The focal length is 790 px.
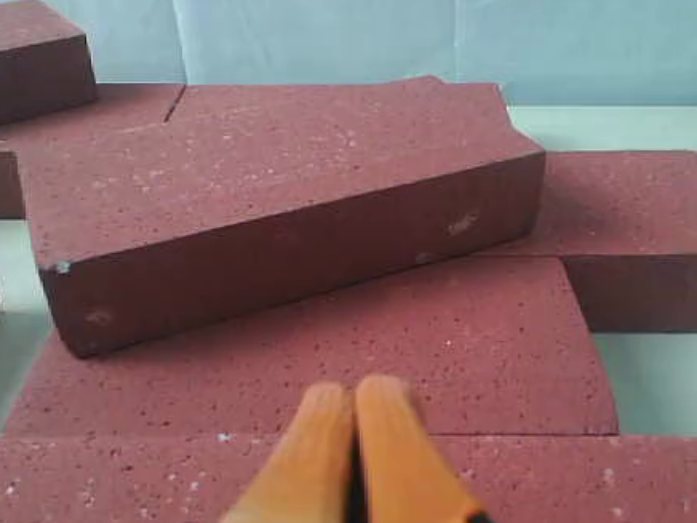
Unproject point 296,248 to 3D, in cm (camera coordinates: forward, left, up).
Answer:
(35.0, 2.3, 0.6)

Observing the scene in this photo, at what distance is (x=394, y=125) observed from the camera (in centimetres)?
40.7

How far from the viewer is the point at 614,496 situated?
27.2 cm

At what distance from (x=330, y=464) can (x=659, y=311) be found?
359 millimetres

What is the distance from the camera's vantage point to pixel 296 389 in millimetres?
318

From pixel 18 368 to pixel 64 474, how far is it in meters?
0.143

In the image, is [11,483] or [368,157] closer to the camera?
[11,483]

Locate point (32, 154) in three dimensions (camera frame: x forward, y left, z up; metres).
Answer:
(0.388, 0.154, 0.053)

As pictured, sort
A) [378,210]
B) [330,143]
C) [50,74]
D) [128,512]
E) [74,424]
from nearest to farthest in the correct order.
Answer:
1. [128,512]
2. [74,424]
3. [378,210]
4. [330,143]
5. [50,74]

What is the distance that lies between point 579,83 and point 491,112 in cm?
20.5

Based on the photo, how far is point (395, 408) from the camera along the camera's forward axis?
106 millimetres

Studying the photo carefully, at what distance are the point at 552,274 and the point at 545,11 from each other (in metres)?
0.373

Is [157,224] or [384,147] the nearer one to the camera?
[157,224]

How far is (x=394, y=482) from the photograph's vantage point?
8.8 cm

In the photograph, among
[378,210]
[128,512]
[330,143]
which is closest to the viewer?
[128,512]

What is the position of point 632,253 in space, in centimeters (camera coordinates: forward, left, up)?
(39.2, -14.2, 0.4)

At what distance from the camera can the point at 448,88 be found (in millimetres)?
578

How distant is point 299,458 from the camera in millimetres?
92

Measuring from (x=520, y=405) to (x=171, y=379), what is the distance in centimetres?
14.0

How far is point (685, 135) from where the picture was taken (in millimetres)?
619

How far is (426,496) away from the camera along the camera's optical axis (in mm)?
85

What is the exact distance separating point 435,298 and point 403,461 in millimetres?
275

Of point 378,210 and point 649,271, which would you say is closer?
point 378,210
